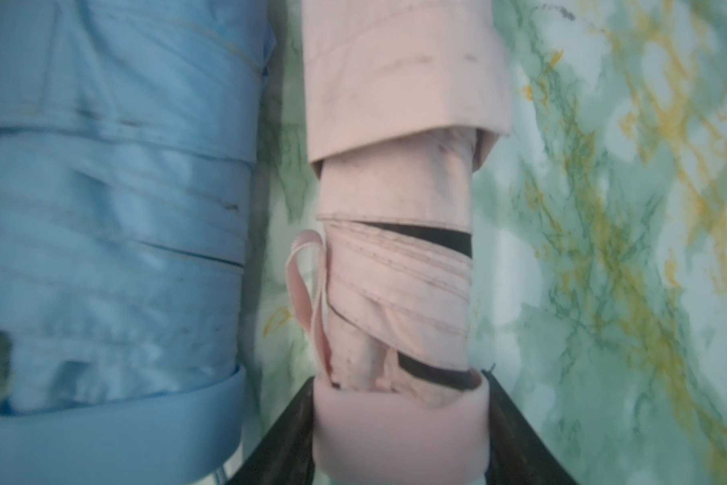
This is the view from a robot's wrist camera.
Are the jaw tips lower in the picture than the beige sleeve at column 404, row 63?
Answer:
Yes.
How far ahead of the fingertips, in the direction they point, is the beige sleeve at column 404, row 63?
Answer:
About 1.5 centimetres.
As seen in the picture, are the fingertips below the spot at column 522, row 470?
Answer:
No.
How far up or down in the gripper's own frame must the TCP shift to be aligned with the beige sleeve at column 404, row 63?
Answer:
Up: 9.4 centimetres.
